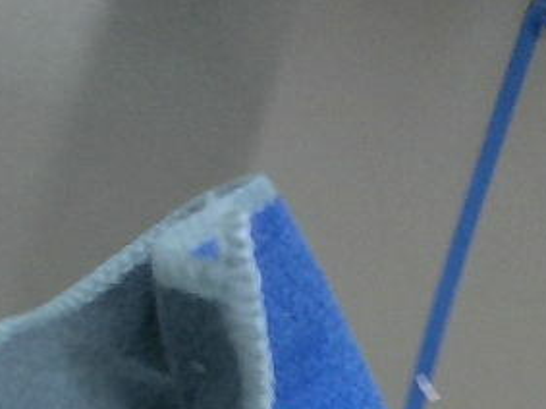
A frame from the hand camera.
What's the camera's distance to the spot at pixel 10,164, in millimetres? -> The camera is 370 millimetres from the spot at pixel 10,164.
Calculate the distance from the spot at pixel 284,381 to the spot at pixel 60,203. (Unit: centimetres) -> Roughly 25.6 centimetres.
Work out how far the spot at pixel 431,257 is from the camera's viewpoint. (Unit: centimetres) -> 43.7 centimetres, roughly.
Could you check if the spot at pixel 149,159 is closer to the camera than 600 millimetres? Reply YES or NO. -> YES
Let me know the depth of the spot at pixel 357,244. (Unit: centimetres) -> Roughly 42.4 centimetres.
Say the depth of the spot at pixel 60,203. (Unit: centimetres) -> Roughly 37.8 centimetres from the viewpoint.
